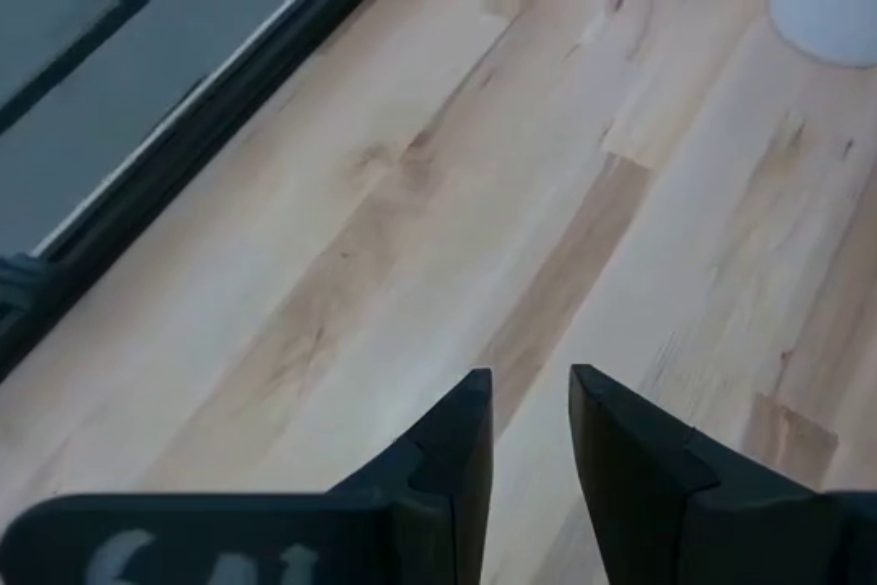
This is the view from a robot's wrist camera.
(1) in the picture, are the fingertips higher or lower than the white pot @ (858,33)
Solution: Lower.
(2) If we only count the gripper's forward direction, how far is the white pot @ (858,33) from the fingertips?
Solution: 0.23m.
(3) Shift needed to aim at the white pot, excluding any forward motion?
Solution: 0.20m to the right, 0.10m up.
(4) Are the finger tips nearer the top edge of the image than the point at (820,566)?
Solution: Yes.
